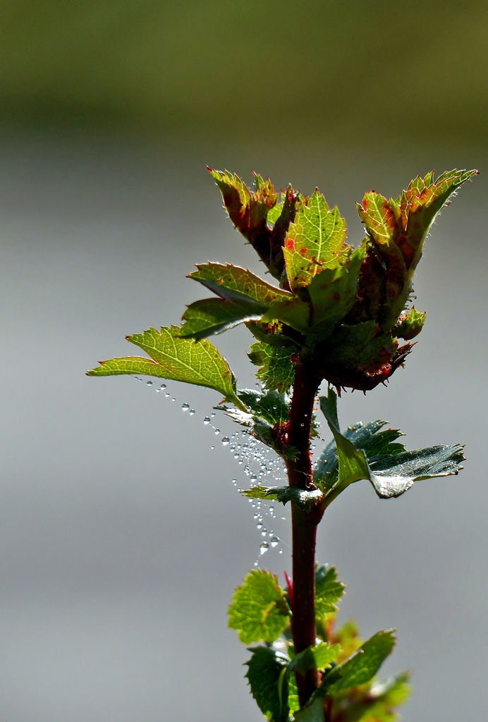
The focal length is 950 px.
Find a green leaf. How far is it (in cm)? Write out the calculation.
Position in the image: (176, 362)
Edge pixels: (101, 362), (233, 373)
Apparent size = sqrt((233 - 101)^2 + (373 - 362)^2) = 132 px
Physical size ≈ 1.8 cm
Depth = focal length * physical size / apparent size = 950 * 1.8 / 132 = 13.0 cm
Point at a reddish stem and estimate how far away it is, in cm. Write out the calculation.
Position in the image: (304, 521)
Edge pixels: (301, 359), (304, 703)
Apparent size = sqrt((304 - 301)^2 + (703 - 359)^2) = 344 px
Physical size ≈ 4.6 cm
Depth = focal length * physical size / apparent size = 950 * 4.6 / 344 = 12.7 cm
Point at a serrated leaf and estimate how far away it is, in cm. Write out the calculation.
Position in the image: (400, 240)
Edge pixels: (364, 320), (429, 174)
Apparent size = sqrt((429 - 364)^2 + (320 - 174)^2) = 160 px
Physical size ≈ 2.0 cm
Depth = focal length * physical size / apparent size = 950 * 2.0 / 160 = 11.9 cm
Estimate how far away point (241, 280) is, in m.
0.116
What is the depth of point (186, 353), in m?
0.132
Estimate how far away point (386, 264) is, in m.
0.118
